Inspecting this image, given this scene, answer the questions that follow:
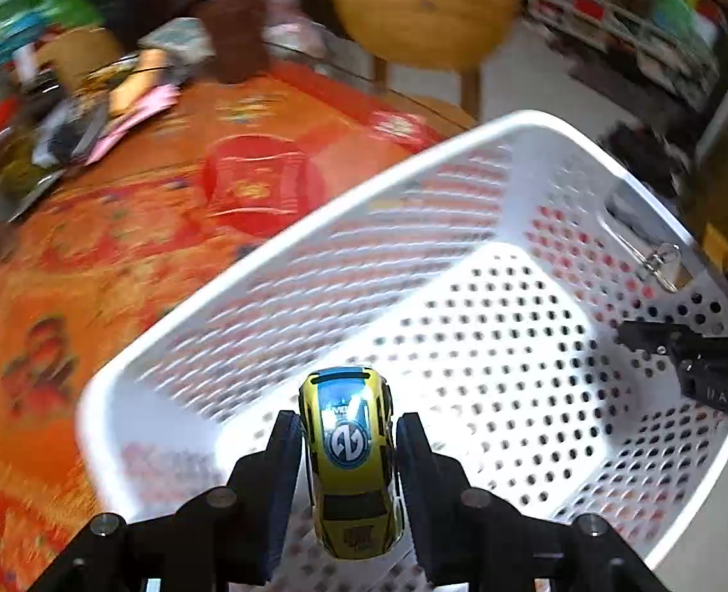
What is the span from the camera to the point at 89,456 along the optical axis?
135 mm

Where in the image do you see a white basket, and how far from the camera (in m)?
(487, 188), 0.242 m

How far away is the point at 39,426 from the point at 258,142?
15.01 inches

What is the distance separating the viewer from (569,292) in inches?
10.85

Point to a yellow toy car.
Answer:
[353,463]

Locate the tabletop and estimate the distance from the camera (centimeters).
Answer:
(117, 252), 35.2 centimeters

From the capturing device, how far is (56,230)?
0.380m

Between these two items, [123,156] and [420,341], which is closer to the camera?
[420,341]

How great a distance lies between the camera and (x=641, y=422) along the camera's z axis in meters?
0.223

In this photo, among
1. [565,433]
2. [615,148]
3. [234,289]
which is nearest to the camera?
[234,289]

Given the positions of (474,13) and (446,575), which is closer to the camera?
(446,575)

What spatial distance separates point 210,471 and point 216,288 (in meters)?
0.129

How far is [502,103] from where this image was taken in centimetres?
154.3

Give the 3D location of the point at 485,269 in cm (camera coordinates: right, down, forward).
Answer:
(9.5, -2.2, 29.7)

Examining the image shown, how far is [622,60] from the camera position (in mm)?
1627

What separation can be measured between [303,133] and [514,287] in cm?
27.0

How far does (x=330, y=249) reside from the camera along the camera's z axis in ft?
0.650

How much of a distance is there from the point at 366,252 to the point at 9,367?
1.383 feet

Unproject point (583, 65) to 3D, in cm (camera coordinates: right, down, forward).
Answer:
(128.2, -135.8, 173.0)

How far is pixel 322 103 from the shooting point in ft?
1.378
